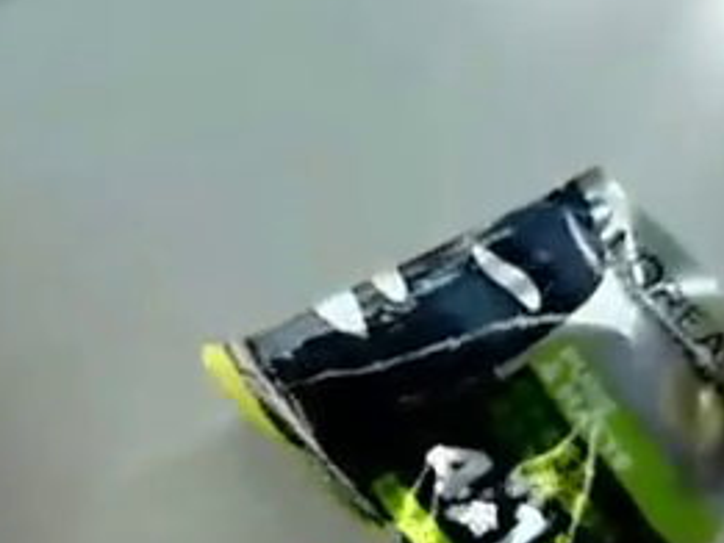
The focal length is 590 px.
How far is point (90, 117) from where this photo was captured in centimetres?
21.8

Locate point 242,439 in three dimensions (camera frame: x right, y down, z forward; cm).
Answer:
(-3.5, 4.8, 16.3)

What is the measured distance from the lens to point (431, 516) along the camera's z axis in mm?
140

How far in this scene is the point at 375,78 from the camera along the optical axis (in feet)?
0.805

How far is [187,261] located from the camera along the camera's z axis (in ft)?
0.623

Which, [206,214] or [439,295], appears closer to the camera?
[439,295]

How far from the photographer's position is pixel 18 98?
220 millimetres

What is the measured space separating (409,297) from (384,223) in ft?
0.143

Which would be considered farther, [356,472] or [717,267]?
[717,267]

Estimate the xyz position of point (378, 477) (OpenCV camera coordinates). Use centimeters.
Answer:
(0.4, 5.3, 14.3)

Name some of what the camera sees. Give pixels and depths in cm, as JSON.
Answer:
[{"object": "soft pouch", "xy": [506, 419], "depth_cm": 15.4}, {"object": "white table", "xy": [206, 87], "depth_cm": 23.2}]

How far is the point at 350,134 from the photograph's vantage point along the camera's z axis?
0.744ft

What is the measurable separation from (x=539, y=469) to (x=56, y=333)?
0.152 meters

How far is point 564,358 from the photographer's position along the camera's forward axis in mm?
166

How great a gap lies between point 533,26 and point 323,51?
119mm

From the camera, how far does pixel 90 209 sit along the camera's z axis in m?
0.196

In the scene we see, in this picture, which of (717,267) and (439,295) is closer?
(439,295)

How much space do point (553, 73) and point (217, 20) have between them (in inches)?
6.50
